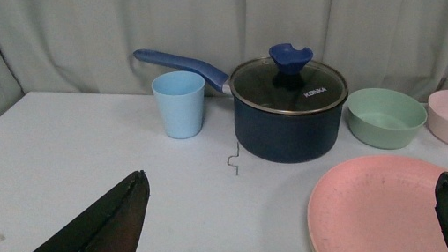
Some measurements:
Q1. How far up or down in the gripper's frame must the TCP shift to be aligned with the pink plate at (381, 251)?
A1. Down 251 millimetres.

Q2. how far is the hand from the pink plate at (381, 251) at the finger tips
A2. 323 millimetres.

